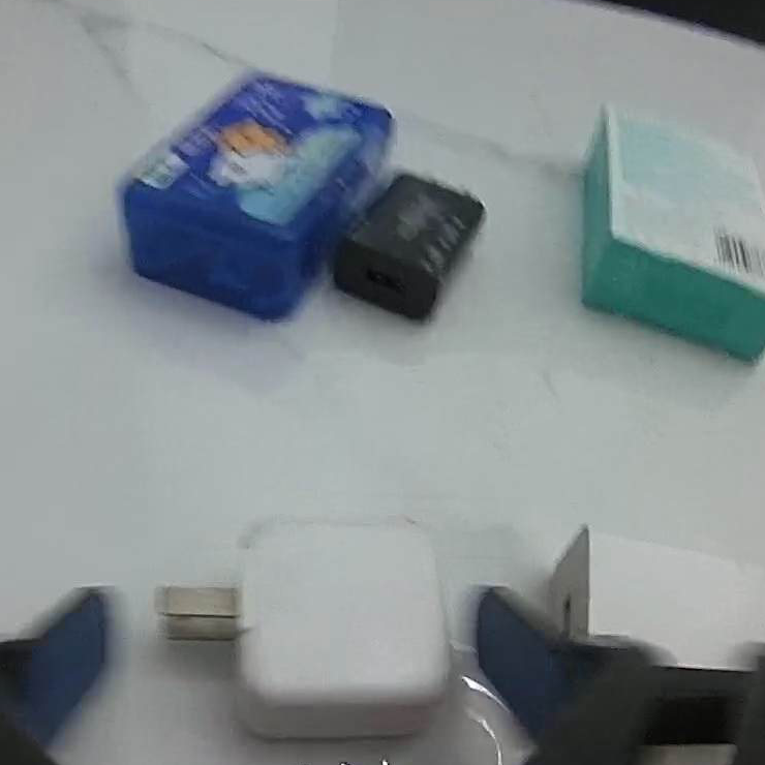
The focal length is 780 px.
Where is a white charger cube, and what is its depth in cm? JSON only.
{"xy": [690, 604], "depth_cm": 15.0}
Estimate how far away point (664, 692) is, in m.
0.088
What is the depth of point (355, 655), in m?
0.133
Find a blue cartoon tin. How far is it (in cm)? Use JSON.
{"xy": [236, 212], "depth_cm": 20.8}
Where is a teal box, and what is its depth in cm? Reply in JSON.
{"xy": [678, 225], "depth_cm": 22.9}
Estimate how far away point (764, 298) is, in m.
0.216
